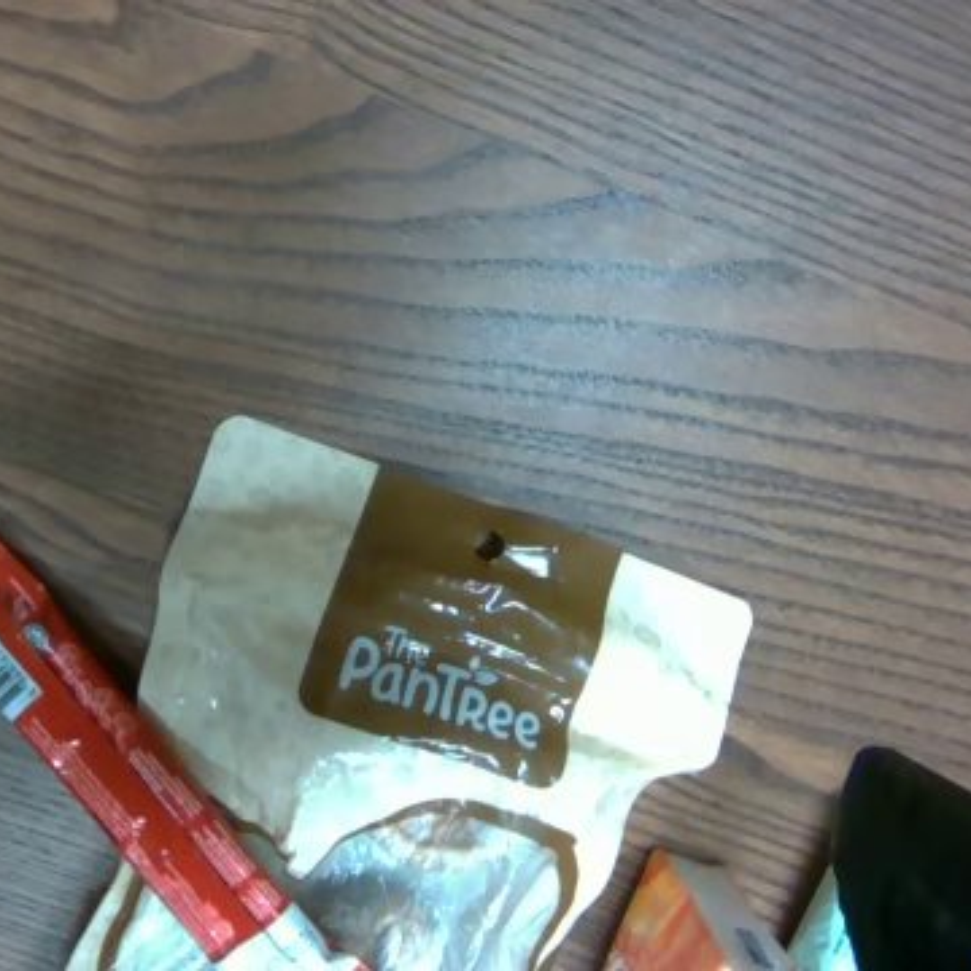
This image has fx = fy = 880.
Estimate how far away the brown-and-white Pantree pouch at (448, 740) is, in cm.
23.9
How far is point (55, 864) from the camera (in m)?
0.253
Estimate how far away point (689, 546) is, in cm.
24.0
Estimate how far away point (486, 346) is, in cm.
23.0
